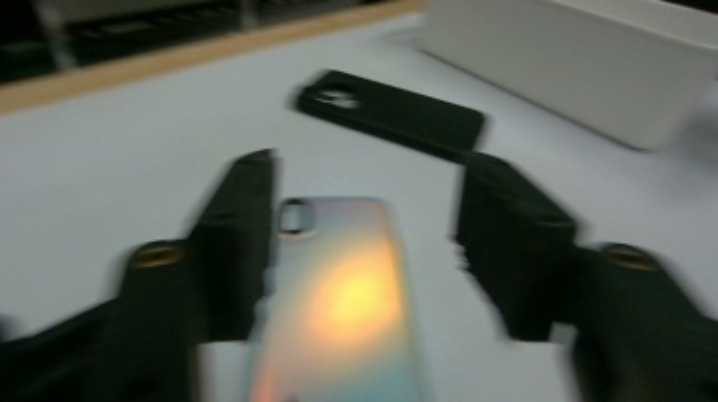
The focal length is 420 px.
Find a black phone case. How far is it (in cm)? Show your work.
Location: (426, 124)
Edges: (303, 89), (476, 139)
Span in the image = sqrt((476 - 303)**2 + (139 - 89)**2) = 180 px
Physical span ~ 15.6 cm
Distance = focal length * physical span / span in the image = 420 * 15.6 / 180 = 36.4 cm
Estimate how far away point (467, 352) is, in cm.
20.6
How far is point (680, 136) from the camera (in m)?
0.381
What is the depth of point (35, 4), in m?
1.430
